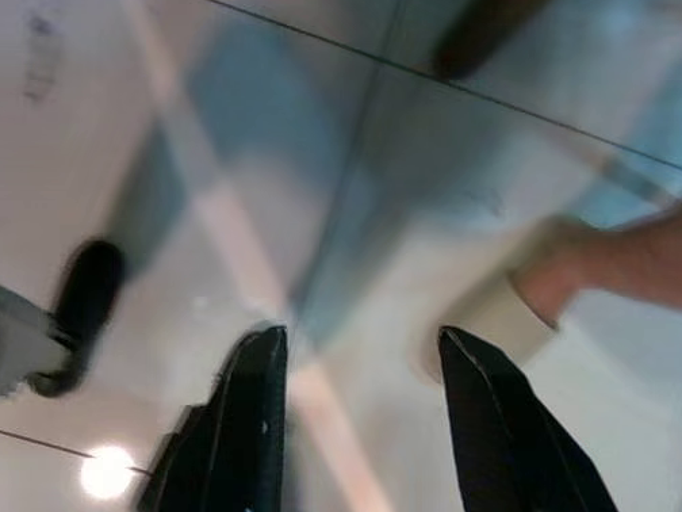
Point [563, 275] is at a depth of 59.0 cm.
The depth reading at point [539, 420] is 8.2 cm.
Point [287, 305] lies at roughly 64.6 cm from the camera.
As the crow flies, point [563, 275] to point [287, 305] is 30.4 cm.
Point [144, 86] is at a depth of 61.4 cm.
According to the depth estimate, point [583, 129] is 71.0 cm from the camera.
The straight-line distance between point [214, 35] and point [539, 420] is 63.2 cm.
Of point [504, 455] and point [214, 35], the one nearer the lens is point [504, 455].
